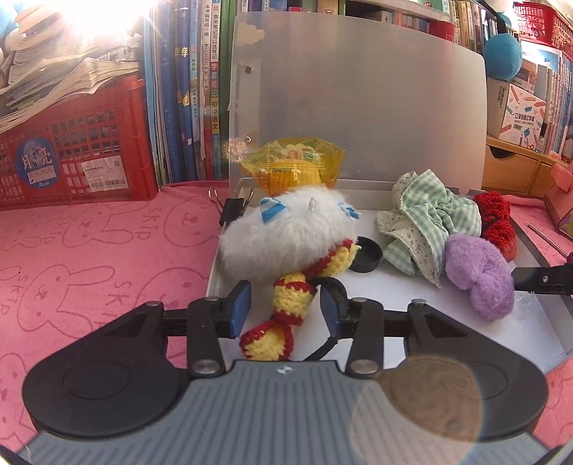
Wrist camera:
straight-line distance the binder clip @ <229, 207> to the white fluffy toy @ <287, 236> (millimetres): 85
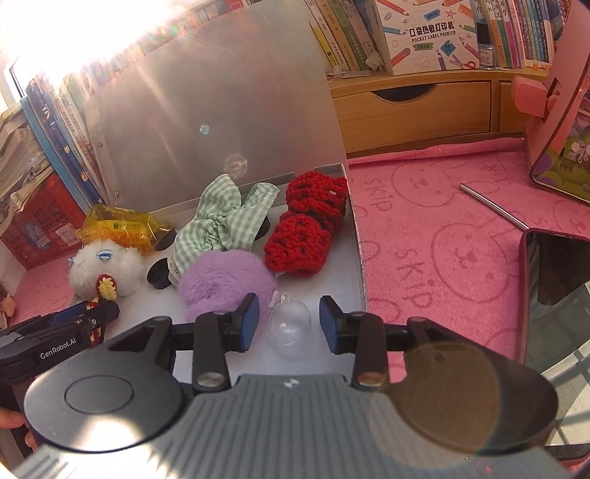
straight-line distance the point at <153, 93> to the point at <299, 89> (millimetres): 174
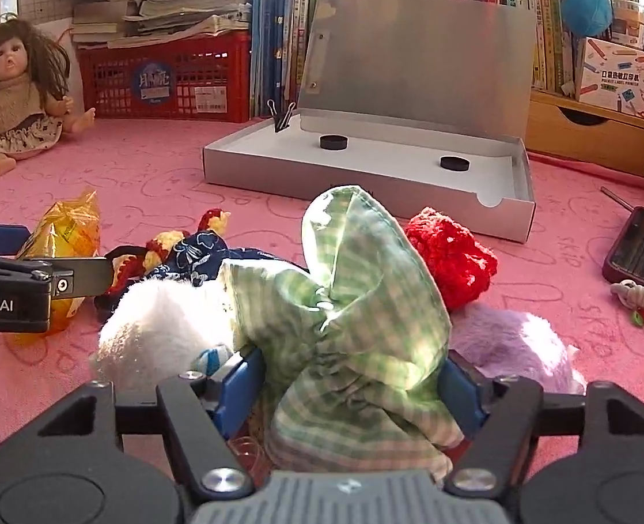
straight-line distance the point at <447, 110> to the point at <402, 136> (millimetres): 74
